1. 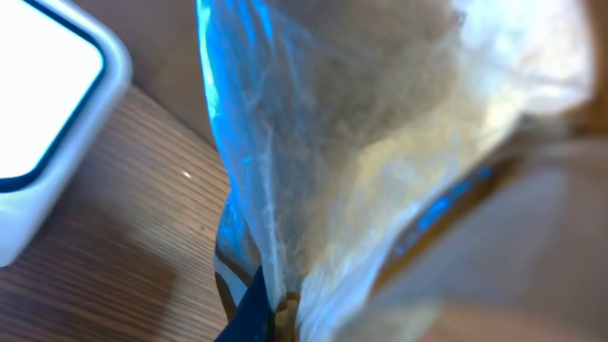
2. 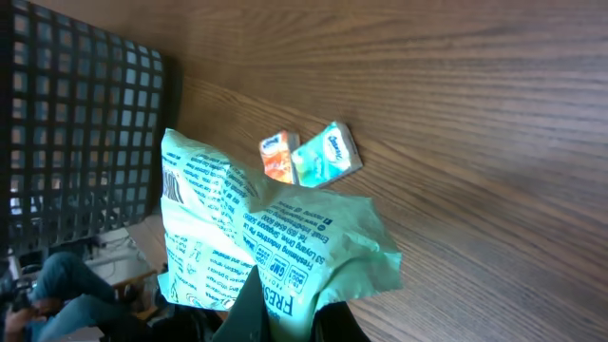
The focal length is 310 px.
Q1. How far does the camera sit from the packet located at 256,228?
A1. 8.3 cm

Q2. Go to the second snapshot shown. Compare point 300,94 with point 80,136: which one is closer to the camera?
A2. Point 300,94

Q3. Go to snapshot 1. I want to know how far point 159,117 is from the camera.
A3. 26.4 cm

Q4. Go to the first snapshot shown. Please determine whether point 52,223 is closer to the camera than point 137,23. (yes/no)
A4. Yes

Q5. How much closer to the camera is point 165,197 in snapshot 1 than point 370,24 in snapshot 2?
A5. 8.5 cm

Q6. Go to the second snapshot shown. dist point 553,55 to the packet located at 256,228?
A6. 26.9 cm

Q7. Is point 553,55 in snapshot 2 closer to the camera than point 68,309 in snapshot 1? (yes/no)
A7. No

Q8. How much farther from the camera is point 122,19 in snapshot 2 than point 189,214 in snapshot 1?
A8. 54.9 cm

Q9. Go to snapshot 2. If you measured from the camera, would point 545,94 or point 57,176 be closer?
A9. Point 545,94

